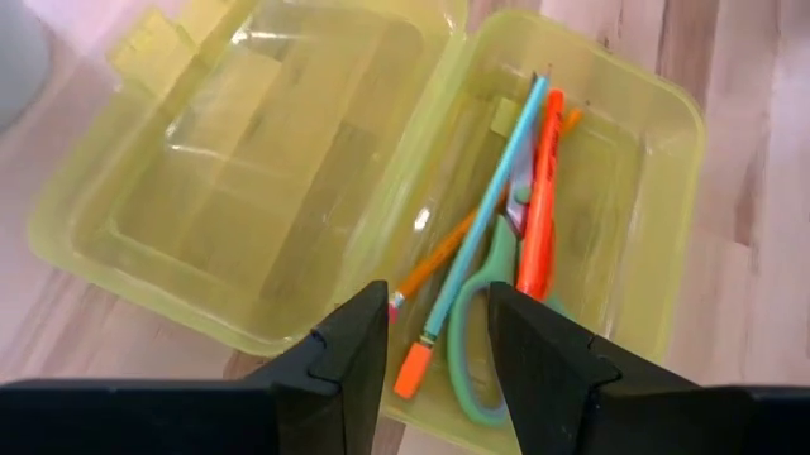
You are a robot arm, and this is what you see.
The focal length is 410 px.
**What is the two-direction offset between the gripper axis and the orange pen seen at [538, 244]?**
2.1 in right, 0.8 in down

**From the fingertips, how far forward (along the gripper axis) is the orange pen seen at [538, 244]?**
around 3.7 in

